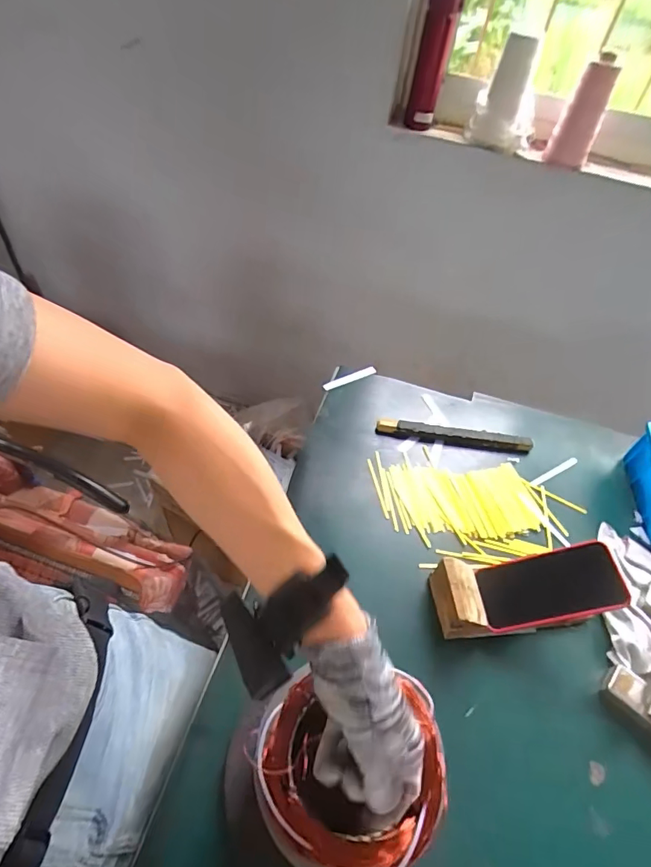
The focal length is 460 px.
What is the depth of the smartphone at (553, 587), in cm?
56.8
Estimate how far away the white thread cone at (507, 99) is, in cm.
94.9
